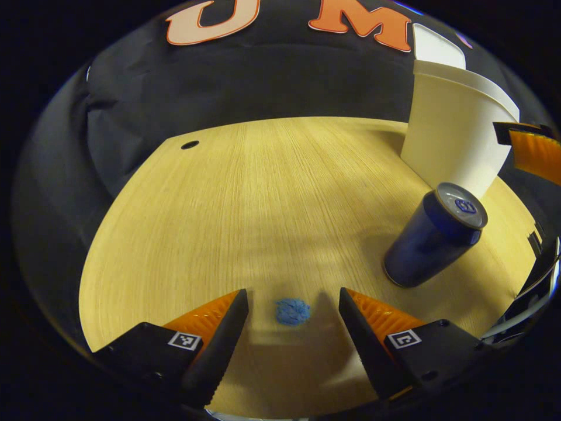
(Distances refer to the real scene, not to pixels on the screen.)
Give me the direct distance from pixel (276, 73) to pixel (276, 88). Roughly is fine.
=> about 5cm
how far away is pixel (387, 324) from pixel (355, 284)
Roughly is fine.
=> about 7cm
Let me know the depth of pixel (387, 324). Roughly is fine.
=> about 7cm
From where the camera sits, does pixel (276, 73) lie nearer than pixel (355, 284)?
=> no
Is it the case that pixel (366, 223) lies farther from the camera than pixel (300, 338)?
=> yes
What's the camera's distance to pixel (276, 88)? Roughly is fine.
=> about 40cm
